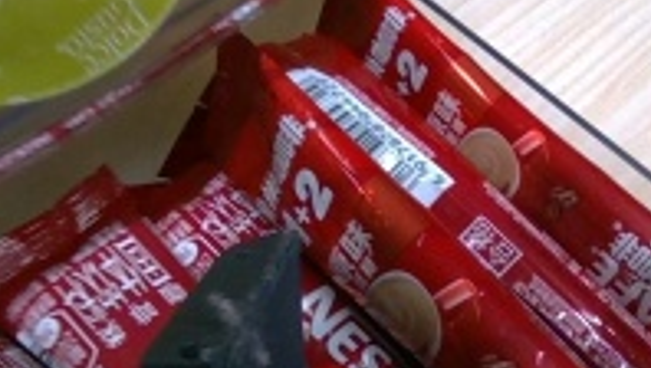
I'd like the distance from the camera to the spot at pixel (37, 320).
0.111 metres
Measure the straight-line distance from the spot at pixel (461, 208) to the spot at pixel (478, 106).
0.027 metres
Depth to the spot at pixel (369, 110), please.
0.117 metres
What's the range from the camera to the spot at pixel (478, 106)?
0.126 metres
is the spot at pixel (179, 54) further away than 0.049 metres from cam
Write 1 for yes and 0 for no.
1
